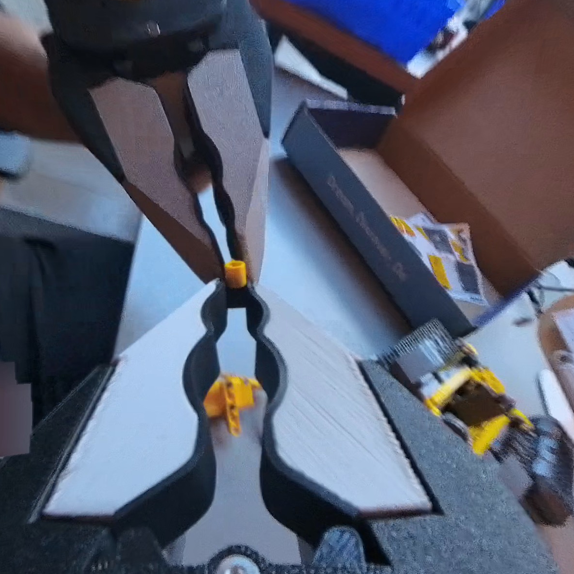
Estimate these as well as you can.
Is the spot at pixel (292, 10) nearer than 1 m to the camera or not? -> yes
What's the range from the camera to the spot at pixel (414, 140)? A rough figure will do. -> 64 cm
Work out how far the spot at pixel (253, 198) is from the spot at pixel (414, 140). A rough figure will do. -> 55 cm
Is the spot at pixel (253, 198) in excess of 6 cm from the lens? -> yes
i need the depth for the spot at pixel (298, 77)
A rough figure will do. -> 69 cm
